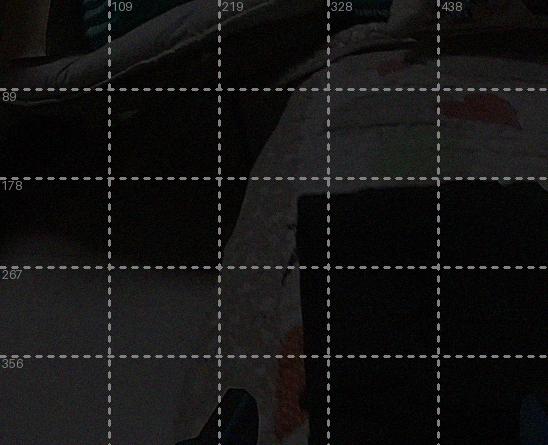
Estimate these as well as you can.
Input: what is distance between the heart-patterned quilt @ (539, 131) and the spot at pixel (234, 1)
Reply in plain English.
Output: From the heart-patterned quilt @ (539, 131) to the spot at pixel (234, 1) it is 41.7cm.
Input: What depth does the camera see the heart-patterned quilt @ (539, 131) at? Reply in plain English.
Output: From where the picture was taken, the heart-patterned quilt @ (539, 131) is about 40.3cm away.
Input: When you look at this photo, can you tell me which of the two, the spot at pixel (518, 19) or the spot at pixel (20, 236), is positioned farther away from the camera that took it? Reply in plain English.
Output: Comparing the spot at pixel (518, 19) with the spot at pixel (20, 236), the object at greater depth is the spot at pixel (20, 236).
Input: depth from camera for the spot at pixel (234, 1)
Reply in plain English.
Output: Measured from the camera, the spot at pixel (234, 1) is 56.3cm away.
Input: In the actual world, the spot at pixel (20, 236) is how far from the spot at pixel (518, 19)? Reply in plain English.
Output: The spot at pixel (518, 19) lies at a distance from the spot at pixel (20, 236) of about 112.7cm.
